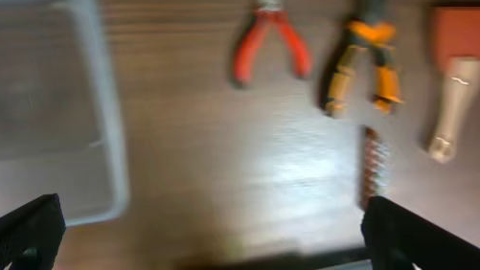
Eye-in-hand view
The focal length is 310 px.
How far from the tips of my gripper is the orange blade at pixel (474, 33)?
[1] 55.6 centimetres
[2] 27.8 centimetres
[3] 78.7 centimetres
[4] 39.3 centimetres
Answer:
4
